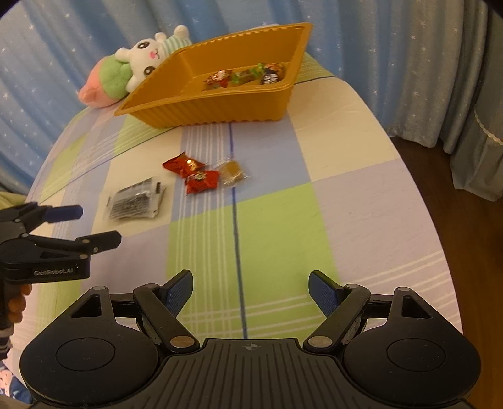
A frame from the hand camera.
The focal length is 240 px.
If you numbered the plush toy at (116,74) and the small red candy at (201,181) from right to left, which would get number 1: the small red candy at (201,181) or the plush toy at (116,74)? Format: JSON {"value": "the small red candy"}
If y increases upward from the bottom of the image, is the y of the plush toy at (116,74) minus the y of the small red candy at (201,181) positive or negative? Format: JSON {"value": "positive"}
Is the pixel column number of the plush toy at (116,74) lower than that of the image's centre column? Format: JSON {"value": "yes"}
